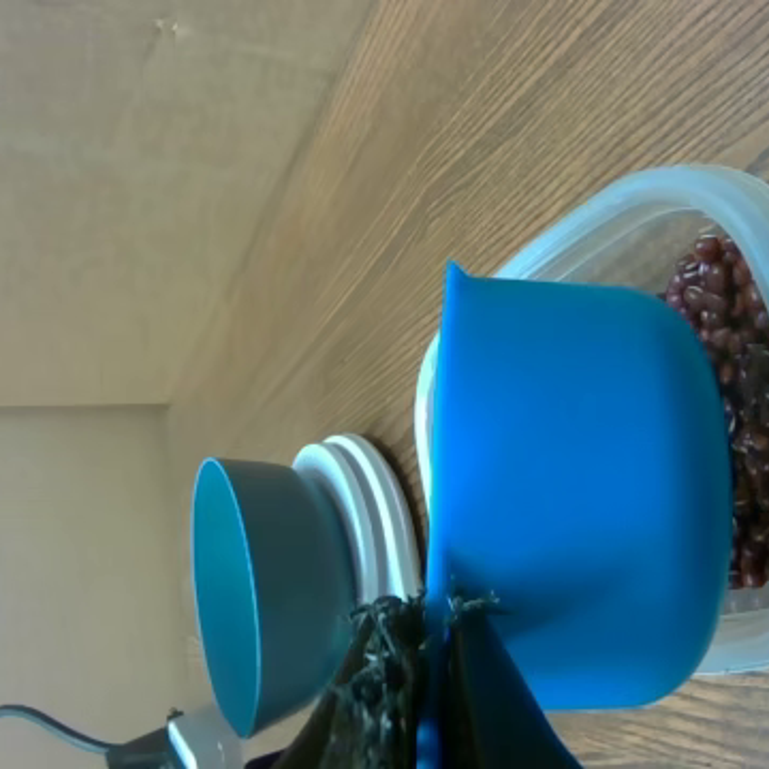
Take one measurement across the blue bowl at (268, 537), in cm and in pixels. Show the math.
Actual size ≈ 13.9 cm
Edges: (263, 463), (286, 714)
Size in the image = √((286 − 263)² + (714 − 463)²) = 252 px
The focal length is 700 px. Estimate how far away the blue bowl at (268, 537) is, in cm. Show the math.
Distance from the camera = focal length × actual size / size in the image = 700 × 13.9 / 252 = 38.6 cm
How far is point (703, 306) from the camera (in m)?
0.20
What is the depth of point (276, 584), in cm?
36.1
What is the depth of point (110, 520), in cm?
112.8
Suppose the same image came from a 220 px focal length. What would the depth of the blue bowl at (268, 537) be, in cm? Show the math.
Distance from the camera = focal length × actual size / size in the image = 220 × 13.9 / 252 = 12.1 cm
